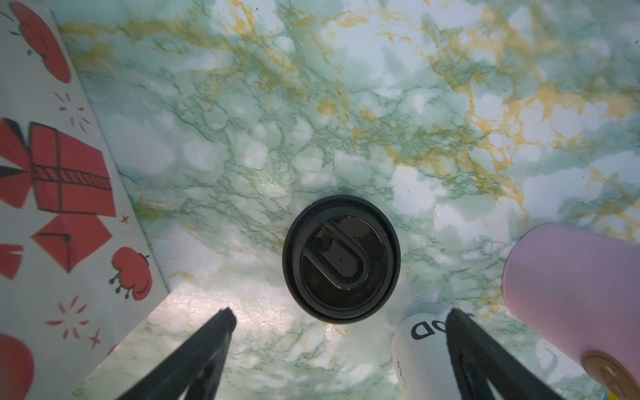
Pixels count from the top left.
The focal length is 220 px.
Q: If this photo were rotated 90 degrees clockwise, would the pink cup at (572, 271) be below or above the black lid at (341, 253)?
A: below
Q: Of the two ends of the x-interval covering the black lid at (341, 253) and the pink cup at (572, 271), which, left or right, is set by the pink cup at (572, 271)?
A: right
